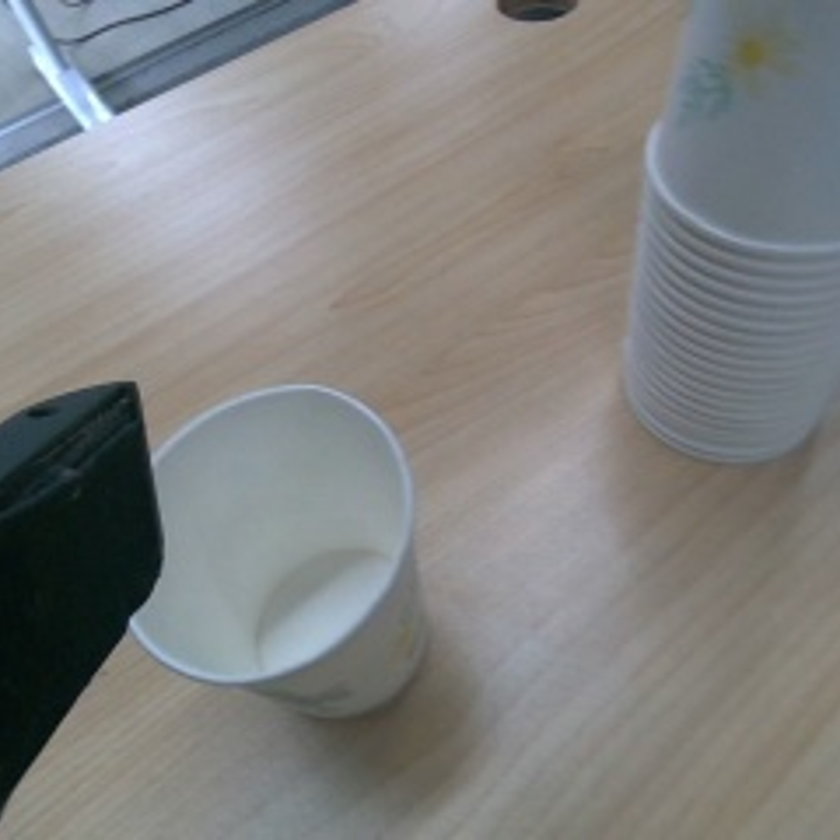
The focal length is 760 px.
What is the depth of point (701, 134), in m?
0.178
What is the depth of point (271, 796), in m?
0.216
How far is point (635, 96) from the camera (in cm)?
38.8
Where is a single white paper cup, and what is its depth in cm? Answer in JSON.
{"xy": [292, 547], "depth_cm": 25.2}
